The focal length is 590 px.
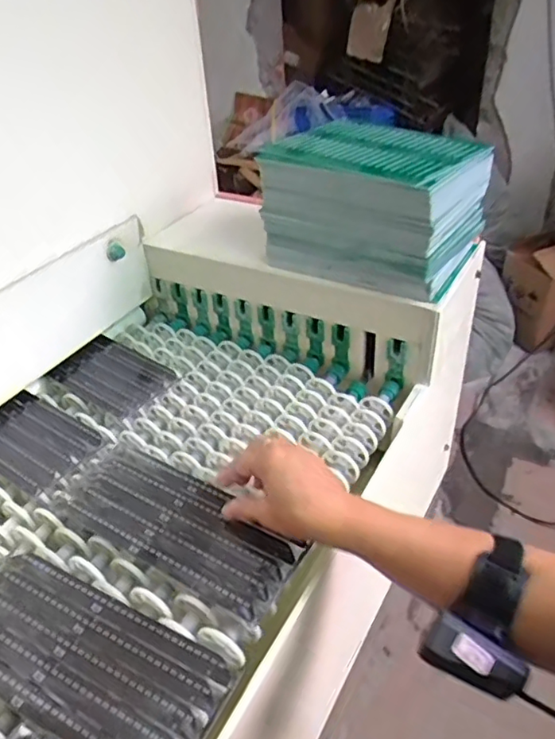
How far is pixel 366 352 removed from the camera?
716 mm

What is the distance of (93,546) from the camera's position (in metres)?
0.532

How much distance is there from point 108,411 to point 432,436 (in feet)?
1.637

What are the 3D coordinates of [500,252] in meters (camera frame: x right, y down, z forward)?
(0.785, -0.413, 2.078)

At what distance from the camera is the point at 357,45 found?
227.1 centimetres

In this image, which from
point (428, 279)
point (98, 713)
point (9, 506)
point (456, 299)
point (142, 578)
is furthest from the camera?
point (456, 299)

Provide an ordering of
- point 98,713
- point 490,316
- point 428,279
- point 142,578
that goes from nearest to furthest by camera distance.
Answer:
1. point 98,713
2. point 142,578
3. point 428,279
4. point 490,316

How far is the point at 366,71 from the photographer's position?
2.220 meters

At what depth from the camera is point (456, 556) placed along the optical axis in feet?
1.455

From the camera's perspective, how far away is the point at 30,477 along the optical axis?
0.589 metres

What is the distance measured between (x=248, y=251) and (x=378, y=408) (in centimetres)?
26.8

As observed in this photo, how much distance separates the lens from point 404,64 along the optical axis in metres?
2.169

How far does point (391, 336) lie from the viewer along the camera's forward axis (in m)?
0.681

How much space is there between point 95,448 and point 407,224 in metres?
0.397

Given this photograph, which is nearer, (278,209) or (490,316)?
(278,209)

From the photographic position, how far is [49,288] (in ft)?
2.337

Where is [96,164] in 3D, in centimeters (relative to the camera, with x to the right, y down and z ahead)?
(-24.9, -28.2, 81.3)

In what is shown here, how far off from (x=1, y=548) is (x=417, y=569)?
36.3cm

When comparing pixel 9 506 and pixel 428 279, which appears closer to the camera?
pixel 9 506

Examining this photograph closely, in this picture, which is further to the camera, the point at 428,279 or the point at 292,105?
the point at 292,105

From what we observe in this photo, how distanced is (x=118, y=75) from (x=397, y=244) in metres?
0.445

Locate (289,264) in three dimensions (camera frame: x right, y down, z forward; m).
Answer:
(0.015, -0.126, 0.706)

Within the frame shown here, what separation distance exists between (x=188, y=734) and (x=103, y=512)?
0.708 ft
